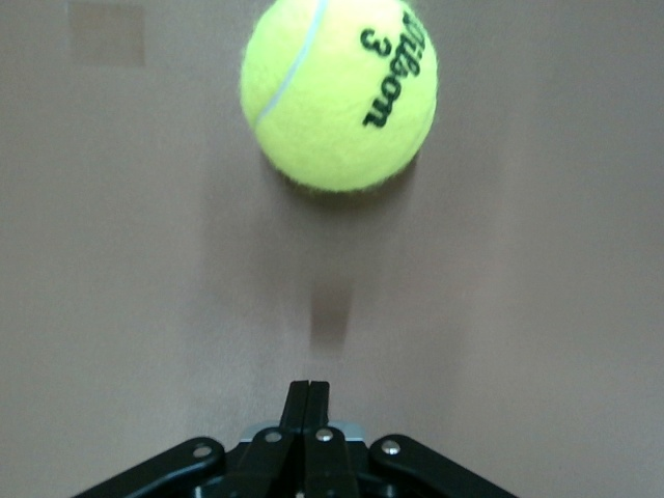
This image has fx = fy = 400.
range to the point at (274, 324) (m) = 0.183
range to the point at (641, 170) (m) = 0.183
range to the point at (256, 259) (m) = 0.179
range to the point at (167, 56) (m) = 0.166
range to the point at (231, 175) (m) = 0.174
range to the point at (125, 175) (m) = 0.171
